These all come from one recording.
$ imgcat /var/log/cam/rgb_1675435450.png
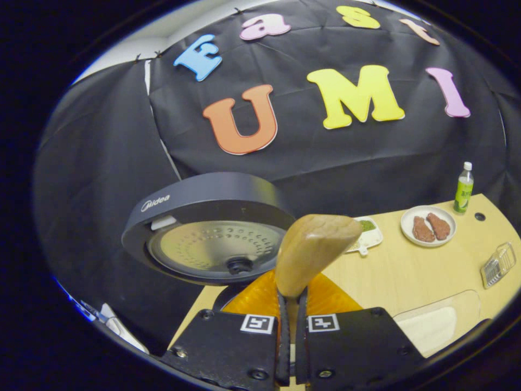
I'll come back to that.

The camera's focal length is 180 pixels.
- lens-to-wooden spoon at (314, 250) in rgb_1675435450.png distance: 71 millimetres
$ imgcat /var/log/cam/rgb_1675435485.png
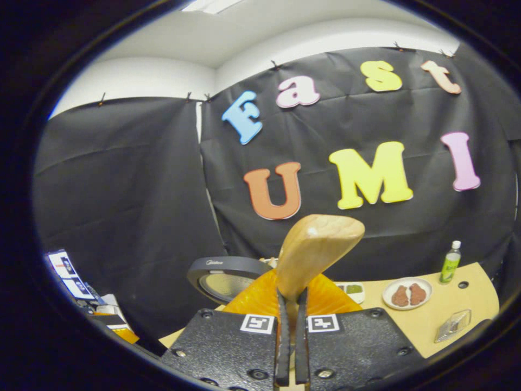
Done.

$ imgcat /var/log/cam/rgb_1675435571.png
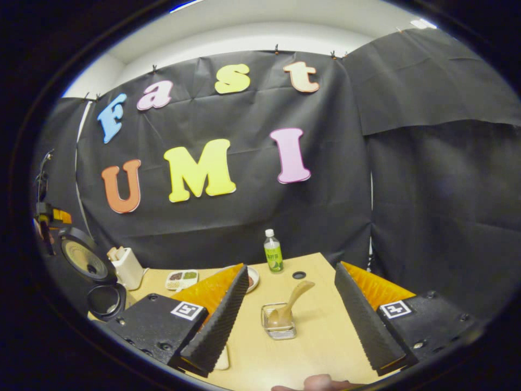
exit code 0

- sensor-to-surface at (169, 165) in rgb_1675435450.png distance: 756 millimetres
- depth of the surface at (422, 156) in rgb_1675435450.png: 460 millimetres
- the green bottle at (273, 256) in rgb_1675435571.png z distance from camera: 618 millimetres
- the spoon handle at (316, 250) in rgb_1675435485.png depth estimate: 75 millimetres
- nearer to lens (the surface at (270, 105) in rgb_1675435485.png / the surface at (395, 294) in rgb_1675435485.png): The surface at (395, 294) in rgb_1675435485.png
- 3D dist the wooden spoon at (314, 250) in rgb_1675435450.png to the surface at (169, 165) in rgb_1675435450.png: 858 millimetres
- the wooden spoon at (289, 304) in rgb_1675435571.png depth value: 324 millimetres
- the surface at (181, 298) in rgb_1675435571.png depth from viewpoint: 85 millimetres
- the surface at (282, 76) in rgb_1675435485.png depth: 796 millimetres
